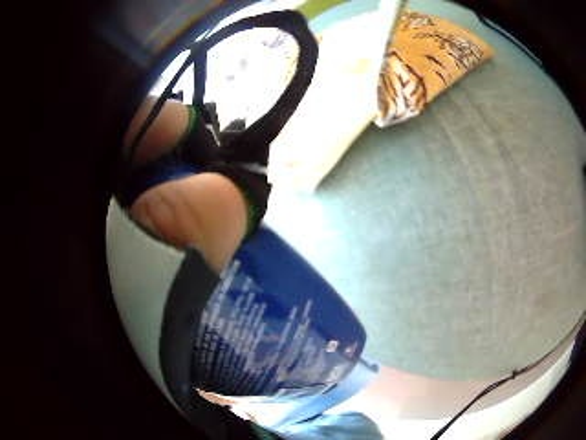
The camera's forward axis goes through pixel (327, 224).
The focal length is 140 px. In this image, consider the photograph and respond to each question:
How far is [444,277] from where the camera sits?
0.287 ft

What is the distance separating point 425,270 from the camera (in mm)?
99

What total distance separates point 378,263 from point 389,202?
0.198ft

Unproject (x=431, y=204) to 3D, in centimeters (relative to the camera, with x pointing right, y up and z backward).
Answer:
(7.8, 1.6, -8.8)

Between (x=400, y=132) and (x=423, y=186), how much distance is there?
4.6 centimetres

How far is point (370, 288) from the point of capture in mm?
141

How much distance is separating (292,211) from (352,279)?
13.4 cm

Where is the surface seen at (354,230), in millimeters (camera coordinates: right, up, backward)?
(28, -5, -144)

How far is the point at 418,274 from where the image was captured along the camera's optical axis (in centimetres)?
10.4

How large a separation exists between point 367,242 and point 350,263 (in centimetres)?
3.4

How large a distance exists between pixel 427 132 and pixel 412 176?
3.7cm

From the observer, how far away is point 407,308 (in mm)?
113

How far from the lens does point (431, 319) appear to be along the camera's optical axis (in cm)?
9.5

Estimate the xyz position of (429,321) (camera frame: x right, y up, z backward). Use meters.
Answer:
(0.101, -0.096, -0.097)

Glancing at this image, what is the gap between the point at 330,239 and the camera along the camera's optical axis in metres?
0.170

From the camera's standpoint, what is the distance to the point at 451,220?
0.260 feet

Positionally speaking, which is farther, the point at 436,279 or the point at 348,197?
the point at 348,197

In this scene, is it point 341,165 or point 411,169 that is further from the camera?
point 341,165

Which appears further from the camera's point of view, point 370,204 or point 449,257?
point 370,204

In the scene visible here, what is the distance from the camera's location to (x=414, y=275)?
106mm

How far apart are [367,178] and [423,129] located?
0.214 feet
